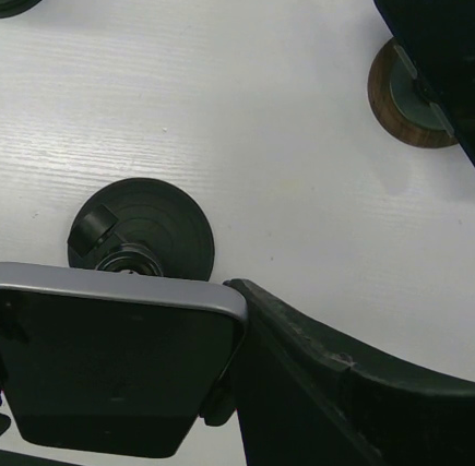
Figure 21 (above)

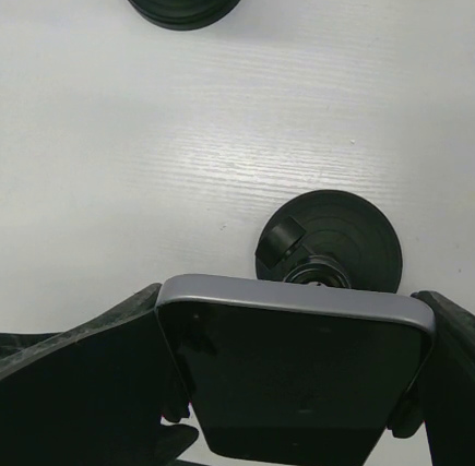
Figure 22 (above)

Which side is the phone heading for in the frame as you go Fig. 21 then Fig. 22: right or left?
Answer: Right
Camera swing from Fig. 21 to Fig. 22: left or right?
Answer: Left
